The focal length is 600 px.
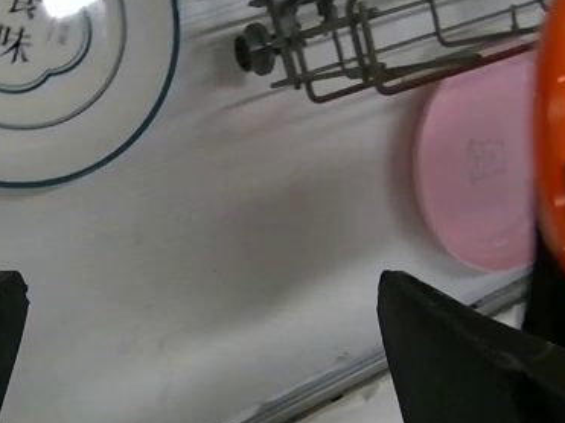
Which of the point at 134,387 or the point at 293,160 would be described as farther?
the point at 293,160

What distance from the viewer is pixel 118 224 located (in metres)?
0.403

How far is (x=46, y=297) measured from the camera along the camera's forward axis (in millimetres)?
386

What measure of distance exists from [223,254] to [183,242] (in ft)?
0.108

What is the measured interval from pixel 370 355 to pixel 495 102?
0.806 ft

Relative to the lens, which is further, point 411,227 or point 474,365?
point 411,227

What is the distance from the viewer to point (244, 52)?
1.327 ft

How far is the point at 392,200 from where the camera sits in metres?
0.508

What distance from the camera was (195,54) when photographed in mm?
414

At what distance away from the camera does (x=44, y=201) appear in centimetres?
37.8

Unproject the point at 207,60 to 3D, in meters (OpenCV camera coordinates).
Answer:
(-0.053, -0.107, 0.419)

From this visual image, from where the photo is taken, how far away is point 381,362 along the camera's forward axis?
52.2cm

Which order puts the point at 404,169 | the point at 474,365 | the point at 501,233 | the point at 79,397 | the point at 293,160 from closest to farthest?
1. the point at 474,365
2. the point at 79,397
3. the point at 293,160
4. the point at 404,169
5. the point at 501,233

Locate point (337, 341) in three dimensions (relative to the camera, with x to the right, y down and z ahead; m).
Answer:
(0.044, 0.108, 0.499)

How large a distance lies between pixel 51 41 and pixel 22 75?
2.8 centimetres

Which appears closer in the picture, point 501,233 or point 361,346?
point 361,346

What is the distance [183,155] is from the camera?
41.9 centimetres

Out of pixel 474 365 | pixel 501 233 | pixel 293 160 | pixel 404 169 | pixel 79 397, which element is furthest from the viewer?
pixel 501 233

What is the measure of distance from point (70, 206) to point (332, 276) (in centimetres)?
21.6

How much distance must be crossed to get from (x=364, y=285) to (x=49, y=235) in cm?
25.8

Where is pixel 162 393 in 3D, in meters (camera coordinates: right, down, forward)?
(-0.089, 0.135, 0.433)

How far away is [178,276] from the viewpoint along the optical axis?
428mm

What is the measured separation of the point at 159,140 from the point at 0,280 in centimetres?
28.5
